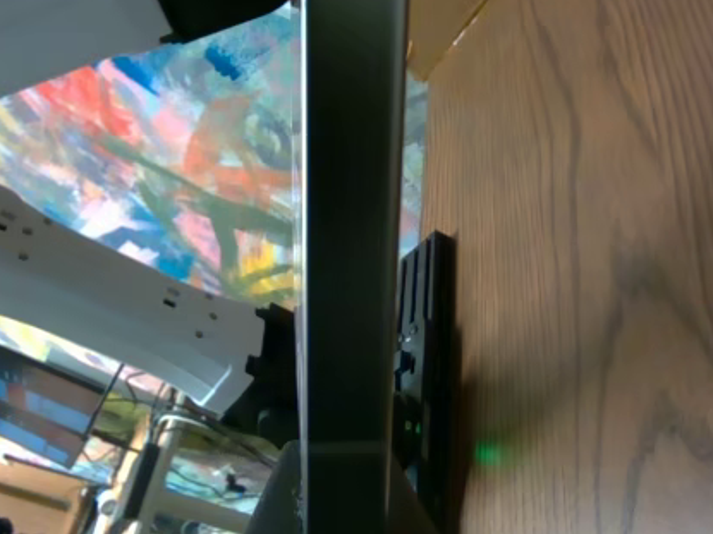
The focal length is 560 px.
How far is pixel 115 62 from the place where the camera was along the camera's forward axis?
88.7cm

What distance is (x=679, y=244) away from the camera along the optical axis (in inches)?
12.50

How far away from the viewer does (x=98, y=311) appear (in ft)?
1.044

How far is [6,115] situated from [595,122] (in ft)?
3.442

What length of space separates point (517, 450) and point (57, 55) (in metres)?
0.334

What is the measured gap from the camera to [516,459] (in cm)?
35.9

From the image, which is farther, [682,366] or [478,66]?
[478,66]

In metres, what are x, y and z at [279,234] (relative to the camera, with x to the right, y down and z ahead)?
(-0.166, -0.069, 1.181)

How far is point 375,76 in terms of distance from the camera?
4.8 centimetres

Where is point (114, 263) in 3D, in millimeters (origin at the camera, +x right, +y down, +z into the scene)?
(-151, -2, 337)

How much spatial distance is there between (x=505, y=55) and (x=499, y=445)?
425 mm

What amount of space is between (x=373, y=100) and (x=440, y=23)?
2.590 ft

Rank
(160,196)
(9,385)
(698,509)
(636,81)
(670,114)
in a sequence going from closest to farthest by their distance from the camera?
1. (698,509)
2. (670,114)
3. (636,81)
4. (160,196)
5. (9,385)

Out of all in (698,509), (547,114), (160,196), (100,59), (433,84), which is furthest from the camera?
(160,196)

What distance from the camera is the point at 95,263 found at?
329 millimetres

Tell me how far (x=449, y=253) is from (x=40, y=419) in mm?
1792

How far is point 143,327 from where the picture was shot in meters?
0.328

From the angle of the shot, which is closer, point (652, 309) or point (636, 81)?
point (652, 309)

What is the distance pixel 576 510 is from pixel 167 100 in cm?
87.8

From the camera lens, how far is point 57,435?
6.101 feet

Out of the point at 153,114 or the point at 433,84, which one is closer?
the point at 433,84

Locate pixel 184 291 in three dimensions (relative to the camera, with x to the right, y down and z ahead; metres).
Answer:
(-0.114, 0.016, 0.361)

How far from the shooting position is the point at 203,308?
36.1 centimetres
